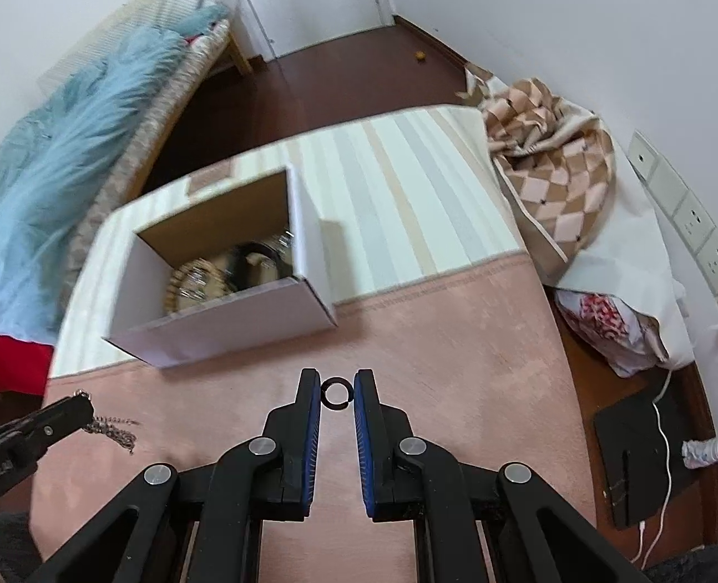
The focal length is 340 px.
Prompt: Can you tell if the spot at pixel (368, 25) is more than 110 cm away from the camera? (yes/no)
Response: Yes.

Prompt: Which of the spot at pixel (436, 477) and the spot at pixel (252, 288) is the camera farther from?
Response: The spot at pixel (252, 288).

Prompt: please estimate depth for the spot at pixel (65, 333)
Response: 34.2 cm.

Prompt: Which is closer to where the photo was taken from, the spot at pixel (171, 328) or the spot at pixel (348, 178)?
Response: The spot at pixel (171, 328).

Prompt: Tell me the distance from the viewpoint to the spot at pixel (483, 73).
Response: 78.8 cm.

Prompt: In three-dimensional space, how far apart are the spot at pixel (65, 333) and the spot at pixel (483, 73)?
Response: 111.8 cm.

